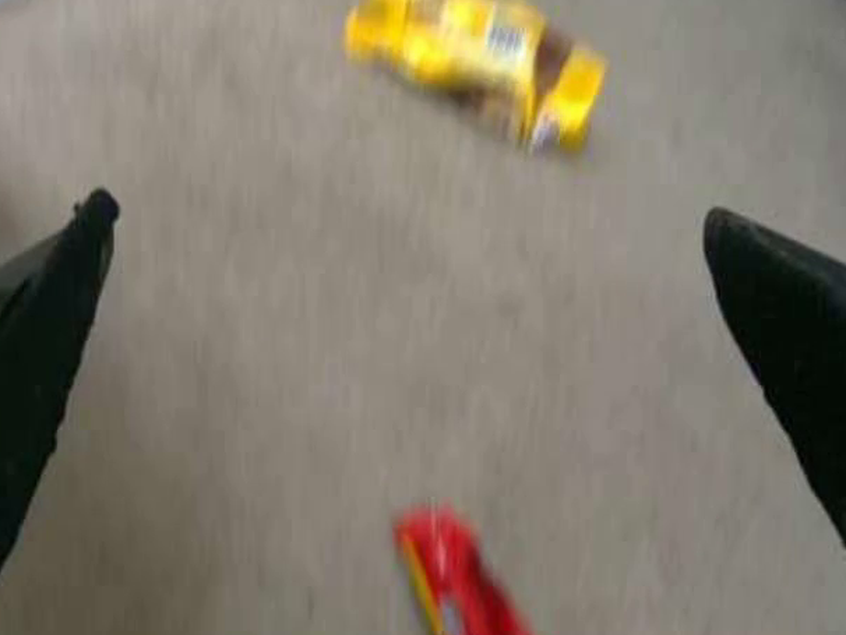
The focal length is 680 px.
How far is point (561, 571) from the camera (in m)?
0.294
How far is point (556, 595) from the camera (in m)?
0.287
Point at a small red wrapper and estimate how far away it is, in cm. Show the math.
Position in the image: (462, 609)
Opposite edges: (426, 617), (496, 580)
Size in the image = sqrt((496 - 426)^2 + (617 - 580)^2) = 79 px
True size: about 3.2 cm
Distance = focal length * true size / size in the image = 680 * 3.2 / 79 = 27.5 cm
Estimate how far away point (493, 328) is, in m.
0.358
